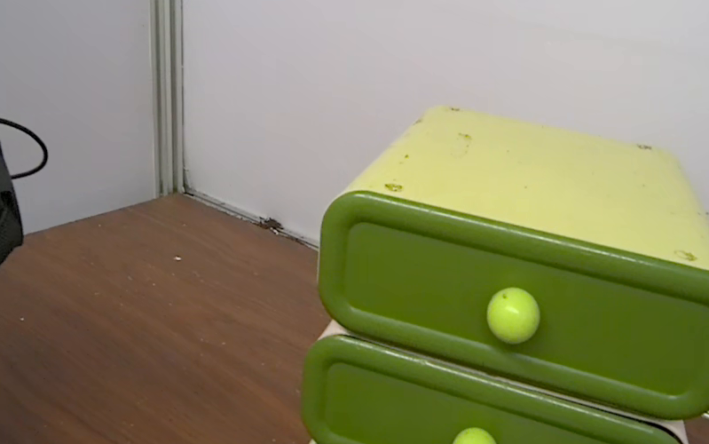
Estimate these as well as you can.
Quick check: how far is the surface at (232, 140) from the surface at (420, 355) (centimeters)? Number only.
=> 59.8
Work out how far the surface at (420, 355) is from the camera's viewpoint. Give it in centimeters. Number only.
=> 30.2
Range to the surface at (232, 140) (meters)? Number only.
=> 0.839
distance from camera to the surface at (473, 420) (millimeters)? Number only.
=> 297
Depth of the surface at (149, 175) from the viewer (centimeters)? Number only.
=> 90.6
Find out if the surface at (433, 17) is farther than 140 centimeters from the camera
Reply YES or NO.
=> NO
